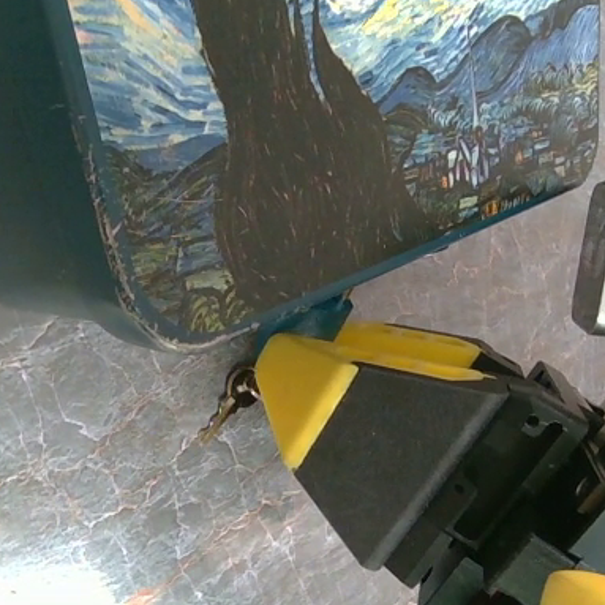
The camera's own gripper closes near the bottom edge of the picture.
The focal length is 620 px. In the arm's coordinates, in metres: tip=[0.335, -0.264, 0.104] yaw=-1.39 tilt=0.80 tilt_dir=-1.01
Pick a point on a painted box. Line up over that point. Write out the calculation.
Painted box: pixel (179, 166)
Where the gripper would land: (14, 462)
Offset right in the picture ≈ 0.001 m
Offset up in the picture ≈ 0.064 m
Picture right, in the arm's axes = (cos(yaw), sin(yaw)) = (cos(-1.39), sin(-1.39)) = (0.180, -0.984)
Picture up, in the arm's axes = (-sin(yaw), cos(yaw)) = (0.984, 0.180)
Move = offset right × picture right + offset up × picture up = 0.001 × (0.180, -0.984) + 0.064 × (0.984, 0.180) = (0.063, 0.011) m
New position = tip + move = (0.335, -0.264) + (0.063, 0.011) = (0.398, -0.253) m
Length of the move = √(0.063² + 0.011²) = 0.064 m
Lined up already (within 0.02 m)? 0.064 ≥ 0.02, so no
